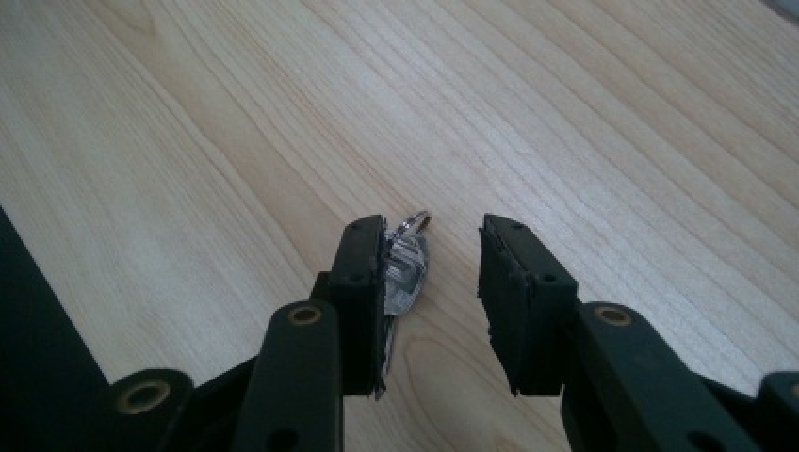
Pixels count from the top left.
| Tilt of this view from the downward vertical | 12 degrees |
